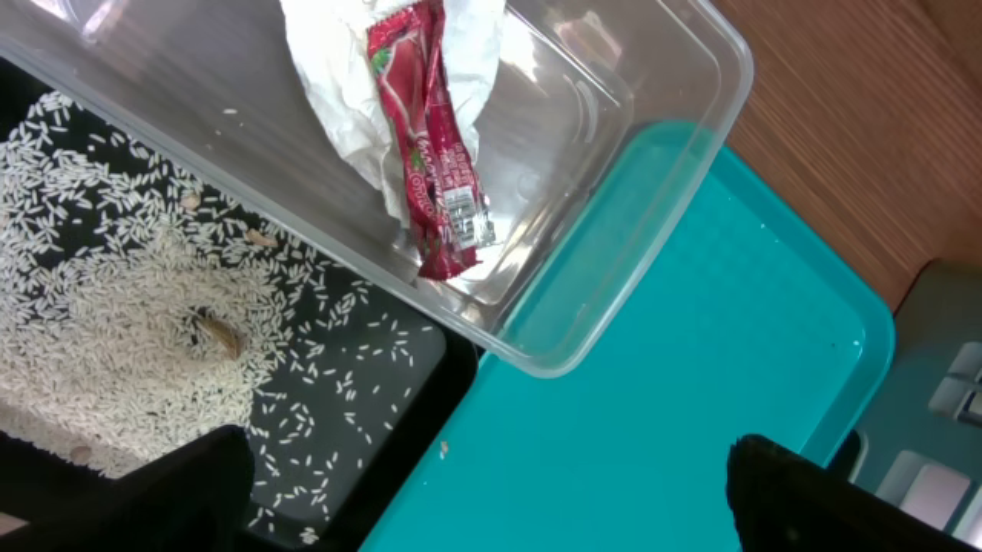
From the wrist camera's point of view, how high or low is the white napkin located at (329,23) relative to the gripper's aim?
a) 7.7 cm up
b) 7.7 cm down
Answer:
a) 7.7 cm up
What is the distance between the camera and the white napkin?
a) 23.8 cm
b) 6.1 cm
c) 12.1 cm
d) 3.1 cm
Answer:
a) 23.8 cm
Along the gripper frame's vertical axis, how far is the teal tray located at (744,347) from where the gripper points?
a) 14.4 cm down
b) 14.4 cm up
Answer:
a) 14.4 cm down
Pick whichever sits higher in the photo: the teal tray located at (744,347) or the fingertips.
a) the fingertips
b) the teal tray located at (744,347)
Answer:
b) the teal tray located at (744,347)
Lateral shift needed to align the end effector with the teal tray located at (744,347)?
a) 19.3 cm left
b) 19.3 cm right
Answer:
b) 19.3 cm right
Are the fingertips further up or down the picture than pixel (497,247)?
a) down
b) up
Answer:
a) down
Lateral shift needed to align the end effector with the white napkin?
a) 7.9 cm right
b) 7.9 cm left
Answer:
b) 7.9 cm left
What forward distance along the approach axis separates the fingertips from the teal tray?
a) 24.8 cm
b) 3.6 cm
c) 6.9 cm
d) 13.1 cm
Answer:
a) 24.8 cm
